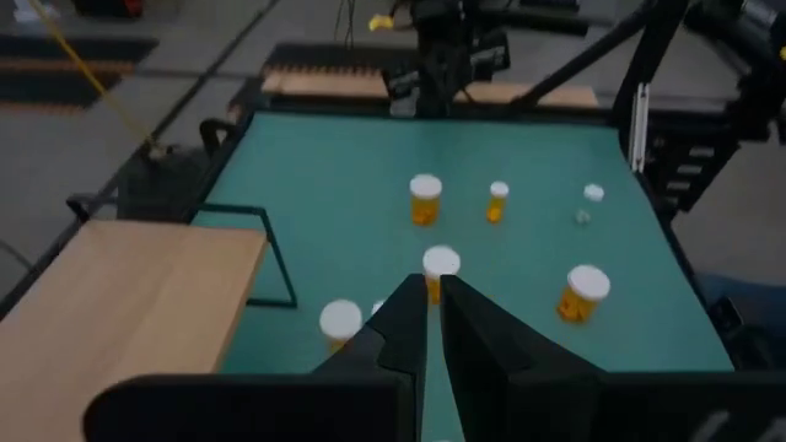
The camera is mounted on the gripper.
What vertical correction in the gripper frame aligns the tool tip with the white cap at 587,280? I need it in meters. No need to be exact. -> down by 0.16 m
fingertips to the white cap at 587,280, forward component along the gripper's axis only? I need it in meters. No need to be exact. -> approx. 0.31 m
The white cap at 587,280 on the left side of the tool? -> no
